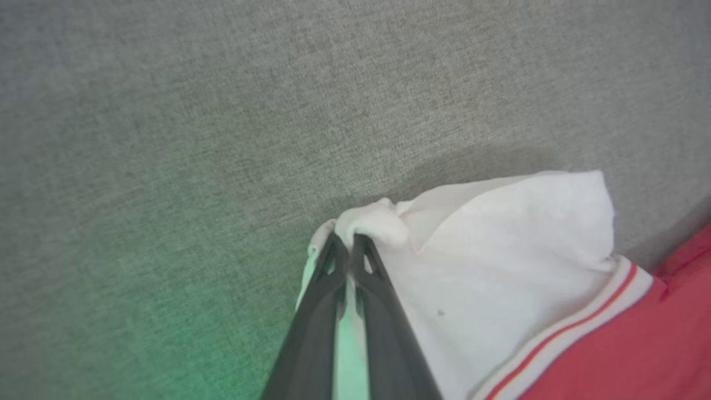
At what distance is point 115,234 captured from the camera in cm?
8.6

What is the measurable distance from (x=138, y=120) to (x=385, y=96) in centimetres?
8.5

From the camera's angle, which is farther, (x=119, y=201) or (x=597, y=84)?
(x=597, y=84)

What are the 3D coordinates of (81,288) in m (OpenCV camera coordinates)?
(-0.090, 0.033, 0.085)

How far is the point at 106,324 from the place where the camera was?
0.284ft

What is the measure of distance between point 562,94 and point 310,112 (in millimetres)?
115

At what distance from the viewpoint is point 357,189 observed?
10.2 cm

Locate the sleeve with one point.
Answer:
[504,259]

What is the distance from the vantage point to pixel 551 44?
12.0 cm

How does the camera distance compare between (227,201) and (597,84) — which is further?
(597,84)

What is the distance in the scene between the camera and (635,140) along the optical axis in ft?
0.43

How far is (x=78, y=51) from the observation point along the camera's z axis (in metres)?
0.08

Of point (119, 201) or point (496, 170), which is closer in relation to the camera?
point (119, 201)

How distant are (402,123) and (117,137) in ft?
0.32

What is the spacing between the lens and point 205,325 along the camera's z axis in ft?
0.30

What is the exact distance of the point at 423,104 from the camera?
0.11 meters

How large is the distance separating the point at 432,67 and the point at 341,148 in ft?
0.16

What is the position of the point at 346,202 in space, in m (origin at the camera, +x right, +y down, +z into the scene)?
(-0.003, 0.005, 0.101)
